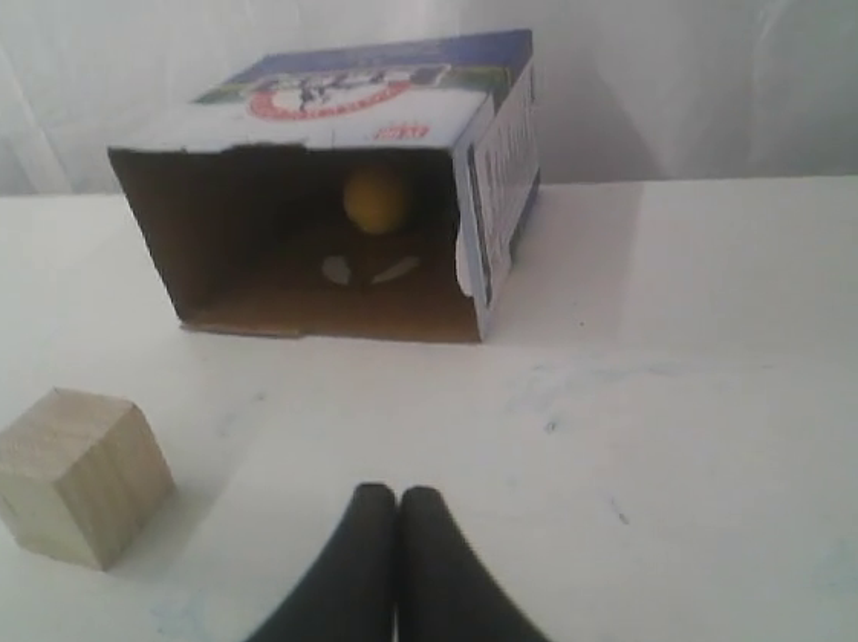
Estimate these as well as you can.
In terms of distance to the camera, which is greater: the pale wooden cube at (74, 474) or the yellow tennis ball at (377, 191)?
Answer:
yellow tennis ball
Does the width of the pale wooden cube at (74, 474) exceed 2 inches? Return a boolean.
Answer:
True
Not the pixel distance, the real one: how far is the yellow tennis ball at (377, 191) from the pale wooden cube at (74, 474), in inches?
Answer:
13.6
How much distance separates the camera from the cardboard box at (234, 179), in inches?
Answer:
24.4
